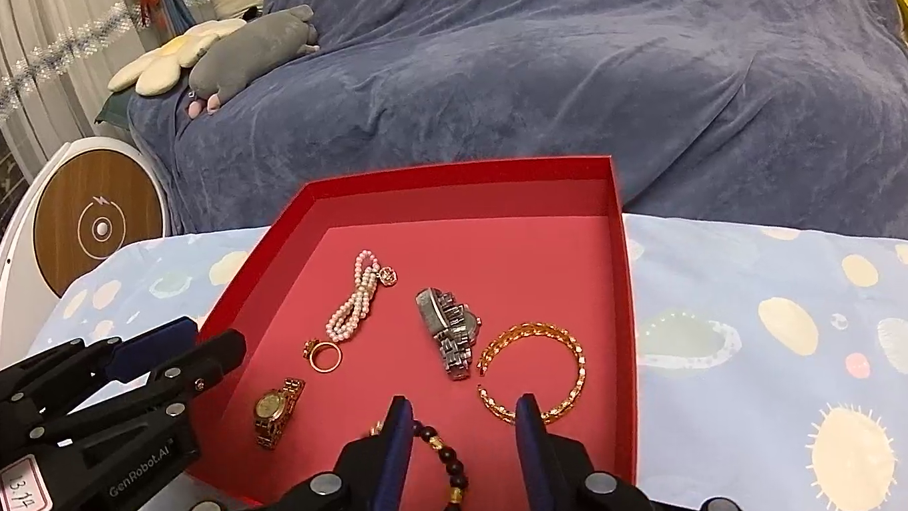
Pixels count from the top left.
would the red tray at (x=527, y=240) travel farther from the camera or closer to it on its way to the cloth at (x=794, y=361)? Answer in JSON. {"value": "closer"}
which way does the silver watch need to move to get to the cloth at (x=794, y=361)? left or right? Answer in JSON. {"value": "right"}
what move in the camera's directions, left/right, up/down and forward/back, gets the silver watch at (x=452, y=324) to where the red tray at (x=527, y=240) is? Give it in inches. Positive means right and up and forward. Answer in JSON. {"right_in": 1.9, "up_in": 2.1, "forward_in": 2.2}
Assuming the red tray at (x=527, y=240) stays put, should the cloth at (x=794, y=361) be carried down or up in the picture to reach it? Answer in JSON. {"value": "up"}
